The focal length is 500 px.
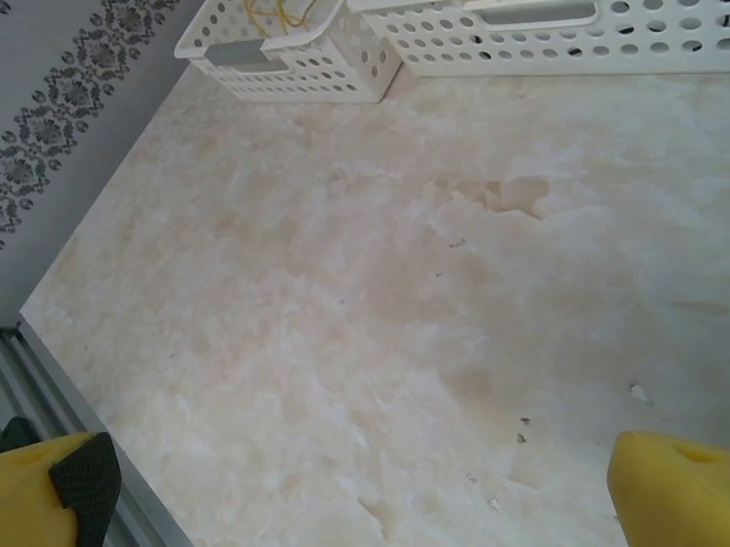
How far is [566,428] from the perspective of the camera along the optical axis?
0.747 ft

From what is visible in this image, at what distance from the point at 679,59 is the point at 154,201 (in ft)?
1.548

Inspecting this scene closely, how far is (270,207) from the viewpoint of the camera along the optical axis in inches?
16.37

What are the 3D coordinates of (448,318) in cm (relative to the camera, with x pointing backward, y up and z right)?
(-28.4, -2.5, 4.7)

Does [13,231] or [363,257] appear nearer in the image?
[363,257]

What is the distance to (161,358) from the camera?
404mm

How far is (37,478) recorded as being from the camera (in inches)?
2.89

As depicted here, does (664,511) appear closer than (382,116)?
Yes

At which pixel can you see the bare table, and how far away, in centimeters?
[373,276], 32.5 centimeters

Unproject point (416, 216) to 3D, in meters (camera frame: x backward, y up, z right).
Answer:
(-0.329, 0.037, 0.033)

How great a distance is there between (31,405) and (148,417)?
0.628 ft

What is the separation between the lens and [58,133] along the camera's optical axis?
24.26 inches

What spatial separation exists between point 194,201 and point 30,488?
17.31 inches

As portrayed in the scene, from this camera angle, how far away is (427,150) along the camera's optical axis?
1.145 ft

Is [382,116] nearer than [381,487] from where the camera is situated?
No

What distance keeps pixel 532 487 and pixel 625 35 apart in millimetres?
231

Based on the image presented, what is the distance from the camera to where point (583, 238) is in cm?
26.2

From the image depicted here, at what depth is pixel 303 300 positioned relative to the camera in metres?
0.349
